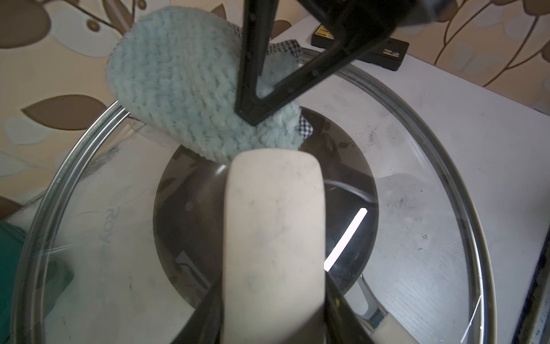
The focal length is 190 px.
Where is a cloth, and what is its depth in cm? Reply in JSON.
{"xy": [172, 66], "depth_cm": 12.8}
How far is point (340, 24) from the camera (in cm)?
8.3
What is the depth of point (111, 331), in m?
0.275
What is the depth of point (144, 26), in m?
0.135
